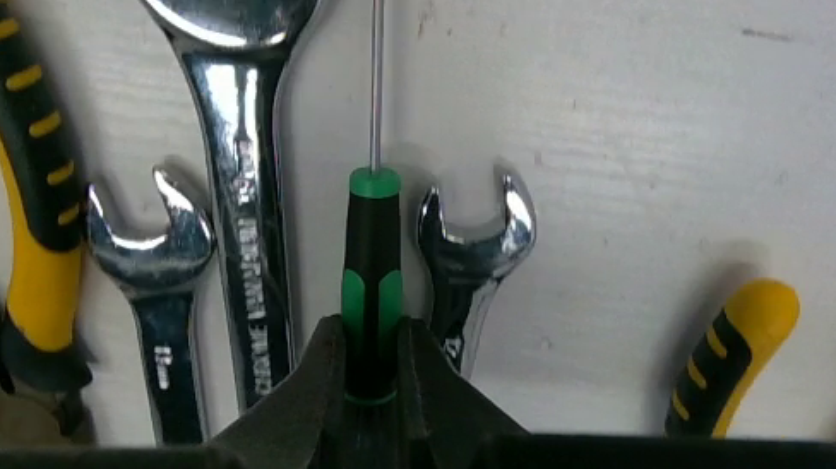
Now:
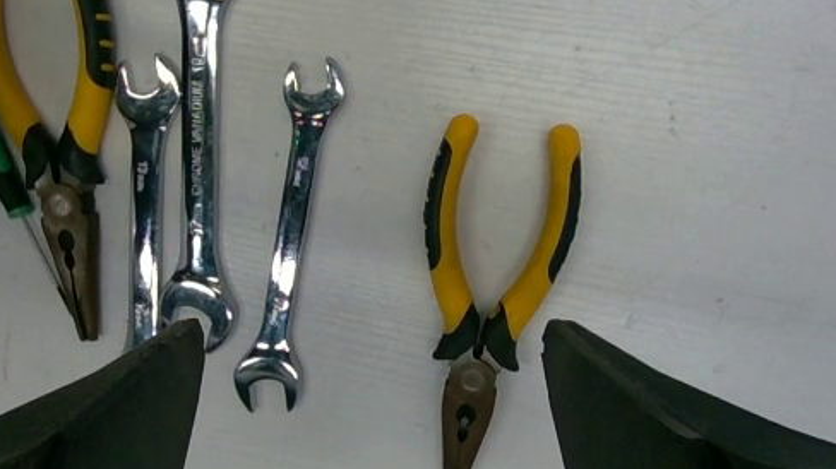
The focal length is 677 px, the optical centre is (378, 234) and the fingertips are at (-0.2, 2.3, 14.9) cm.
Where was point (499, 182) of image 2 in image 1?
[793, 353]
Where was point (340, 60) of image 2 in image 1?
[523, 168]
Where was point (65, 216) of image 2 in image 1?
[34, 438]
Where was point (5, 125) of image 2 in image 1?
out of view
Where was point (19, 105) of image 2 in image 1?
out of view
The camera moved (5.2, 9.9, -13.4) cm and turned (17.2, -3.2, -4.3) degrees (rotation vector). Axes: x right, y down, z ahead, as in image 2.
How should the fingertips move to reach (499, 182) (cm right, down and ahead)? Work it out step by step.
Same point in image 1: (793, 353)
Lens distortion: small
Corrected for the turn = (793, 353) rotated by (-17.2, 3.2, 4.3) degrees = (881, 631)
Shift in y = 631 - 182 = 449 px
Pixels from centre = 631 - 234 = 397 px
Depth = (focal length * move down - pixels from centre * move ahead) / shift = (677 * 9.9 - 397 * (-13.4)) / 449 = (6702.3 - (-5319.8)) / 449 = 12022.1 / 449 = 26.8 cm
Right of the camera = (x - centre x) * depth / focal length = (499 - 378) * 26.8 / 677 = 4.8 cm
Down from the camera = (y - centre y) * depth / focal length = (182 - 234) * 26.8 / 677 = -2.1 cm
Offset = (right, down, depth) - fingertips = (4.8, -2.1, 26.8) - (-0.2, 2.3, 14.9) = (5.0, -4.4, 11.9) cm
Between the fingers? no
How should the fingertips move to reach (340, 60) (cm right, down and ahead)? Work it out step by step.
Same point in image 1: (523, 168)
Lens distortion: small
Corrected for the turn = (523, 168) rotated by (-17.2, 3.2, 4.3) degrees = (563, 387)
Shift in y = 387 - 60 = 327 px
Pixels from centre = 387 - 234 = 153 px
Depth = (focal length * move down - pixels from centre * move ahead) / shift = (677 * 9.9 - 153 * (-13.4)) / 327 = (6702.3 - (-2050.2)) / 327 = 8752.5 / 327 = 26.8 cm
Right of the camera = (x - centre x) * depth / focal length = (340 - 378) * 26.8 / 677 = -1.5 cm
Down from the camera = (y - centre y) * depth / focal length = (60 - 234) * 26.8 / 677 = -6.9 cm
Offset = (right, down, depth) - fingertips = (-1.5, -6.9, 26.8) - (-0.2, 2.3, 14.9) = (-1.3, -9.2, 11.9) cm
Between the fingers? no
